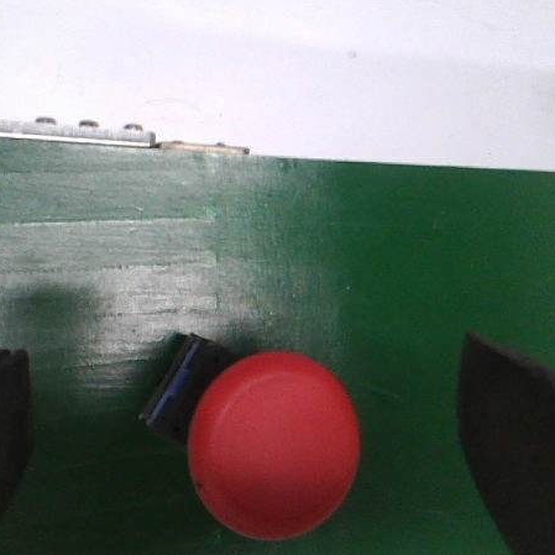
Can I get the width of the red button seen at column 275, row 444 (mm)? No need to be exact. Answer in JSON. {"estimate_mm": 42}
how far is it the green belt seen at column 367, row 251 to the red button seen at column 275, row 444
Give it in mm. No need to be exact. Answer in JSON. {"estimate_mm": 98}
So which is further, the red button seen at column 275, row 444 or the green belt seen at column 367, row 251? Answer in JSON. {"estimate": "green belt"}
